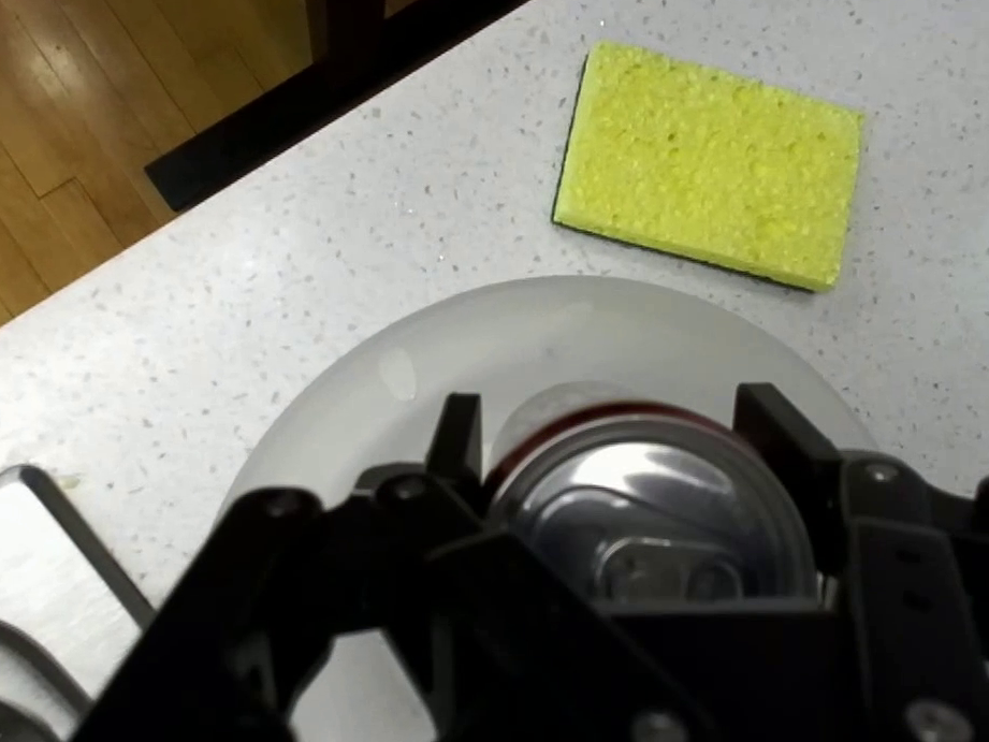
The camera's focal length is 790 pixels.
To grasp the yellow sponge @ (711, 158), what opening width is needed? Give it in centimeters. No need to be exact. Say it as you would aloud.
seven centimetres
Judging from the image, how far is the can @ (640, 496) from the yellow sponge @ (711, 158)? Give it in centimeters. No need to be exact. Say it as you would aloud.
twenty centimetres
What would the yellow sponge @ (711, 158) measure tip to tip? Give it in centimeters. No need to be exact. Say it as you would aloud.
eleven centimetres
